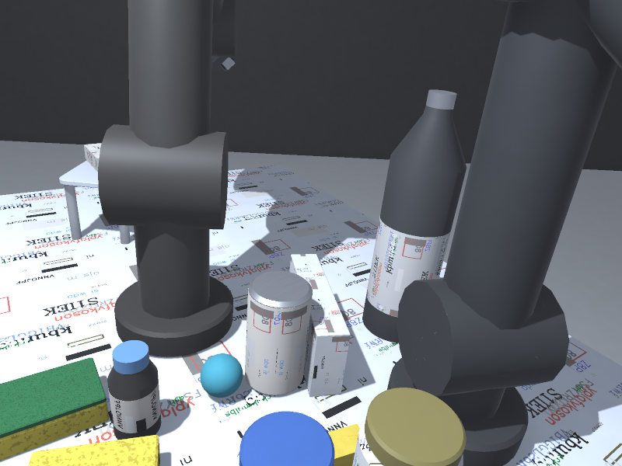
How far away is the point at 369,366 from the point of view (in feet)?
1.795

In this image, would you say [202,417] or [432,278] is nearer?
[202,417]

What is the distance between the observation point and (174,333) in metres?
0.516

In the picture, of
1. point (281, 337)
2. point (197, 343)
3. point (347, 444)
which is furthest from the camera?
point (197, 343)

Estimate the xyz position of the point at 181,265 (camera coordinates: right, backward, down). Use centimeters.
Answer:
(-14.5, -51.2, 3.6)

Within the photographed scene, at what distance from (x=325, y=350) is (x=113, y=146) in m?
0.296

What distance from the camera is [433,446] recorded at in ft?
0.884

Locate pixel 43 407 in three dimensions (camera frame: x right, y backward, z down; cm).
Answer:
(-24.2, -41.2, 15.8)

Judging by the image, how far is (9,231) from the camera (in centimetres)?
76.1

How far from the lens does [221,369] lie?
0.463 m

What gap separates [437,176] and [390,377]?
0.731ft

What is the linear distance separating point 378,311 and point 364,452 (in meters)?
0.311

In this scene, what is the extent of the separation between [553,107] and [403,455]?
0.251m

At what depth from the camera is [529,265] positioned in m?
0.368

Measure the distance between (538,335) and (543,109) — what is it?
19.7 cm

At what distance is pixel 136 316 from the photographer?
21.12 inches

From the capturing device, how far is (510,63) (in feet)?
1.079

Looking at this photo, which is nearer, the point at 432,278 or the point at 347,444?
the point at 347,444

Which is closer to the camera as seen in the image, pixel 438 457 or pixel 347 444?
pixel 438 457

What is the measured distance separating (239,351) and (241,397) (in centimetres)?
7.3

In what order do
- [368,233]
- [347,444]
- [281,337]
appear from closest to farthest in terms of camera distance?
[347,444] < [281,337] < [368,233]

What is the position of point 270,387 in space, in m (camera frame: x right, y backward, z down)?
(-0.042, -0.483, 0.164)

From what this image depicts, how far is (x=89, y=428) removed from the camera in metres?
0.434
